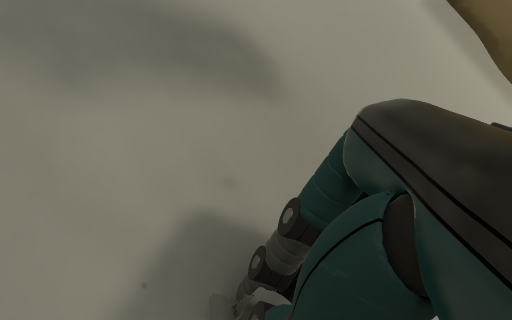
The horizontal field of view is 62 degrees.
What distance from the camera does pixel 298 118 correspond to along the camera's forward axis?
0.282 metres

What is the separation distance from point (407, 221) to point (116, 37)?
21.0 centimetres

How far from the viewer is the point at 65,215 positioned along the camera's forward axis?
0.551ft

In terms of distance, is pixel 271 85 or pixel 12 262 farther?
pixel 271 85

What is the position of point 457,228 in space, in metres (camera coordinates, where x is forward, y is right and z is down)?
(0.068, 0.033, 0.011)

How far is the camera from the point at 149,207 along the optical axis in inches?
7.42

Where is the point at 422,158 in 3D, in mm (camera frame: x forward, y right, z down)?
(88, 35, 0)

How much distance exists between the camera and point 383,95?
362mm

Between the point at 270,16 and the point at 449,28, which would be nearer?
the point at 270,16

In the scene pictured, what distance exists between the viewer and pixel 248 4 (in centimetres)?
34.0

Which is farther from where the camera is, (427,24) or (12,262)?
(427,24)

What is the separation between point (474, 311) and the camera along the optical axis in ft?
0.206

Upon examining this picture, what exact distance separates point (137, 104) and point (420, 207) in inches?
6.82

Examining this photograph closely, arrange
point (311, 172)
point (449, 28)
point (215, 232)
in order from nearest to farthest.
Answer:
point (215, 232) → point (311, 172) → point (449, 28)

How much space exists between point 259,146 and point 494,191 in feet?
0.606

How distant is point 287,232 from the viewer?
0.153 m

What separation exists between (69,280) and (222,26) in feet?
0.684

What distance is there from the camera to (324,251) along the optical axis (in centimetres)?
9.7

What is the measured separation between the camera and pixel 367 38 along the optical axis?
1.365ft

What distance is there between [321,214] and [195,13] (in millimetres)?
202

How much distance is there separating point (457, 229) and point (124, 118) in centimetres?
17.6

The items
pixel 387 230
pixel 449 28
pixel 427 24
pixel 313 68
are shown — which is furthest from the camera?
pixel 449 28

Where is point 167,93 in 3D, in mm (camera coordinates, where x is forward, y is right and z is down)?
(236, -49, -37)
